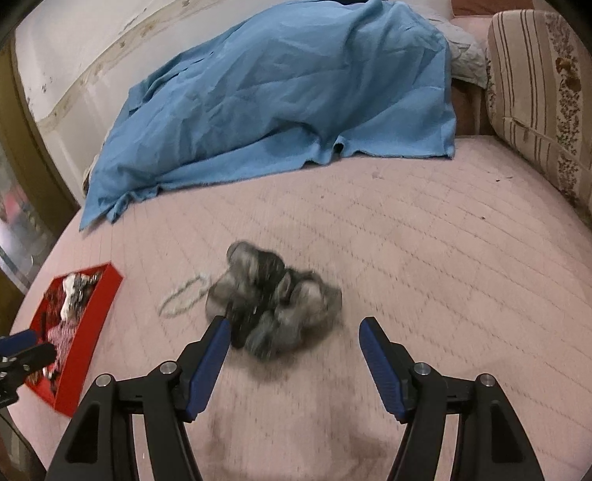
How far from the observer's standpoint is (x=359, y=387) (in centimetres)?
14.1

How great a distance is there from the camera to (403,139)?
0.39m

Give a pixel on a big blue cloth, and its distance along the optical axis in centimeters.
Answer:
(278, 92), 37.8 centimeters

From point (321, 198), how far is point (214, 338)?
26.2 cm

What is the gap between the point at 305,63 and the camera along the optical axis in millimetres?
343

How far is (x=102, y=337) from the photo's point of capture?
0.720 ft

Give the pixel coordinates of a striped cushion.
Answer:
[544, 96]

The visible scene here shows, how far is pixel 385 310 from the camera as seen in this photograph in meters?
0.18

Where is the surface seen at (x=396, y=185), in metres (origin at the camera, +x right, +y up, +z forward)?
(0.138, 0.077, 0.306)

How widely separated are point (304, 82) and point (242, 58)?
13.5cm

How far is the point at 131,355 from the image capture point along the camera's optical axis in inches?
7.69

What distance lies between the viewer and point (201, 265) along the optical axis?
0.28 meters

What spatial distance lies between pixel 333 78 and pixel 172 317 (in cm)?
44.5

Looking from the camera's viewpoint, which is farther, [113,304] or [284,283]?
[113,304]

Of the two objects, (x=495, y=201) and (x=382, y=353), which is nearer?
(x=382, y=353)

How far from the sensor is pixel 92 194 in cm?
52.6

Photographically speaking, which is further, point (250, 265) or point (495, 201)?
point (495, 201)

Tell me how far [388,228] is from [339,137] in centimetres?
24.4

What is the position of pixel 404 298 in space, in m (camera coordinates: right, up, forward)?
(0.093, -0.048, 0.185)
